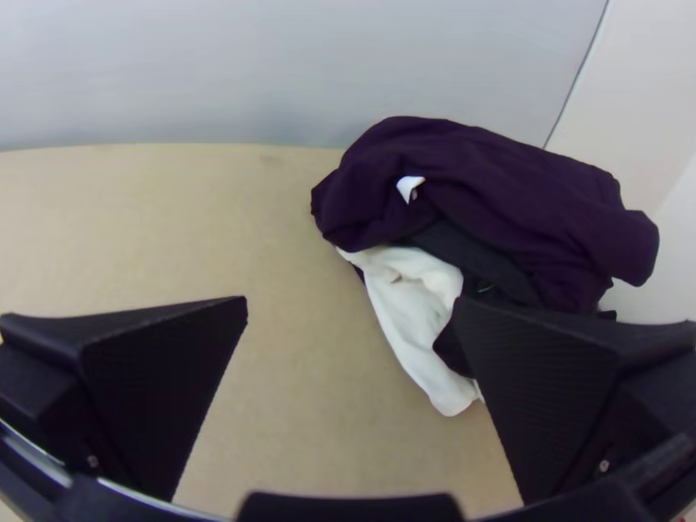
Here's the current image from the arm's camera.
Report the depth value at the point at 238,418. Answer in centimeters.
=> 25.1cm
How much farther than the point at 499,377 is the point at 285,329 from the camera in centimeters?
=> 23.4cm
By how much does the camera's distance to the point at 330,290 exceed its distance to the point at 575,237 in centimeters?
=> 15.6cm
